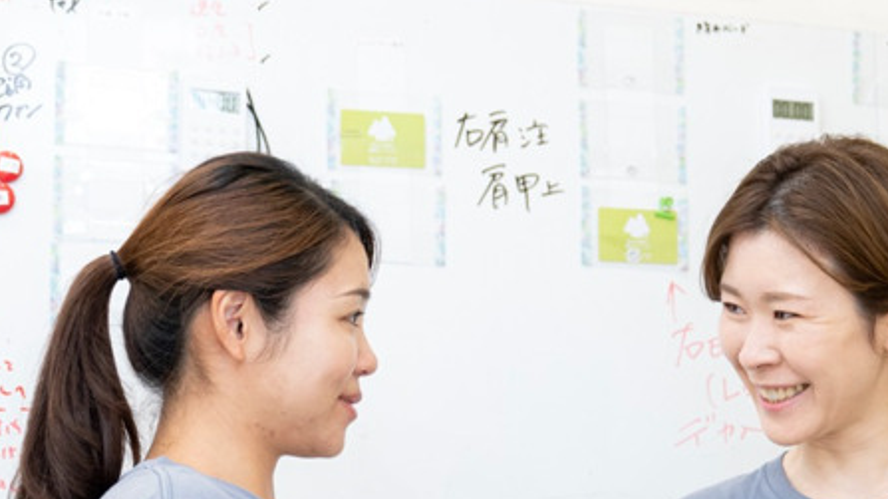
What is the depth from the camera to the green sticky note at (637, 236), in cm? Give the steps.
Edges: (596, 236), (679, 236)
Actual size parallel to the image plane ≈ 10.0 cm
Size in pixels = 679 - 596 = 83 px
Focal length ≈ 1790 px
Depth = focal length · actual size / size in pixels = 1790 · 10.0 / 83 = 215.7 cm
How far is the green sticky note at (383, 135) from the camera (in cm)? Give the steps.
Edges: (338, 137), (427, 142)
Actual size parallel to the image plane ≈ 10.3 cm
Size in pixels = √((427 - 338)² + (142 - 137)²) = 89 px
Depth = focal length · actual size / size in pixels = 1790 · 10.3 / 89 = 207.2 cm
